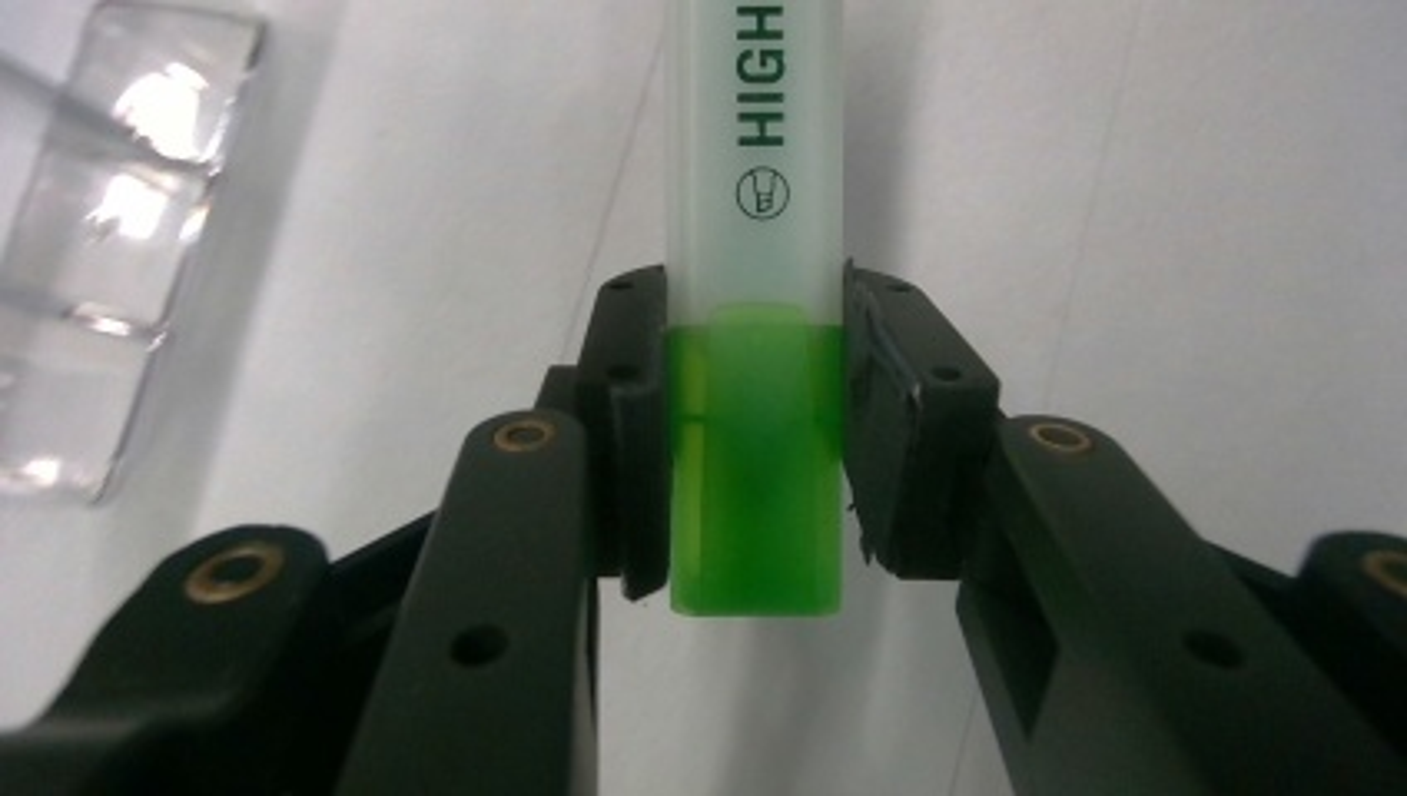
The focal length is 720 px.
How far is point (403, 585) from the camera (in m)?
0.08
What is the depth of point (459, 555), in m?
0.06
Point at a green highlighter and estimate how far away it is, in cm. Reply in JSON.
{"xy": [758, 333], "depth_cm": 9.0}
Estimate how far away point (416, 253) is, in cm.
16.1
